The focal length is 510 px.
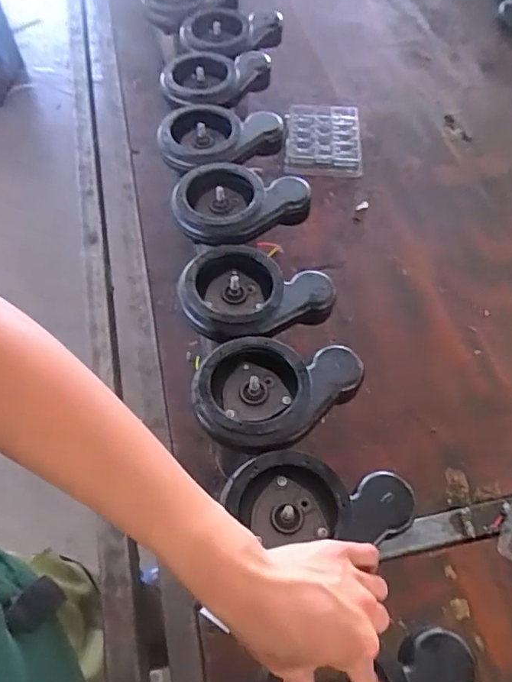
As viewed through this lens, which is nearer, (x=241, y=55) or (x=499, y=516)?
(x=499, y=516)

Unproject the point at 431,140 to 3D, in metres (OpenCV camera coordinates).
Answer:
(0.364, -0.411, 1.071)

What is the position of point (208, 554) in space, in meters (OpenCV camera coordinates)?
(-0.029, 0.132, 0.304)

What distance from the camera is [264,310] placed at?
0.544 metres

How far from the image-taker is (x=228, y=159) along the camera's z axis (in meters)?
0.699

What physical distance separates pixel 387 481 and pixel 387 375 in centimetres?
29.3

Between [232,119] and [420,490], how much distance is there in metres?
0.550

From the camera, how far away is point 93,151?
38.61 inches

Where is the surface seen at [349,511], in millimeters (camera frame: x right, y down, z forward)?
(81, 147, 424)

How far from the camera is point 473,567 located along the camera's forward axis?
0.568m

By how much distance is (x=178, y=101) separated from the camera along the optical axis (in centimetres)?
76.5

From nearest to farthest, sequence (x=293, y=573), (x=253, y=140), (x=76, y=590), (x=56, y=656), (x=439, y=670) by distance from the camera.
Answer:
(x=293, y=573) < (x=439, y=670) < (x=56, y=656) < (x=76, y=590) < (x=253, y=140)

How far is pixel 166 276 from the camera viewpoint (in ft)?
2.603

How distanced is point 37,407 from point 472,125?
104.3 cm

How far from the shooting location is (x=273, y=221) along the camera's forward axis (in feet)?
2.104

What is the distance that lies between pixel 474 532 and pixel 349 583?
33.1 centimetres

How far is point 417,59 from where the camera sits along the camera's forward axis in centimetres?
112.5

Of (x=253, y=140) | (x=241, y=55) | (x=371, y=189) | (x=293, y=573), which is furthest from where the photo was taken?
(x=371, y=189)

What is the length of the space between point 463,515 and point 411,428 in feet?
0.418

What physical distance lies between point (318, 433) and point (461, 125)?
2.504 ft

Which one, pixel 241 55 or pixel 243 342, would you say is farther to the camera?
pixel 241 55

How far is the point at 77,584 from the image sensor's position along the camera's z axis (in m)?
0.569

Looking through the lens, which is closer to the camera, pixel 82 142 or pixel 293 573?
pixel 293 573
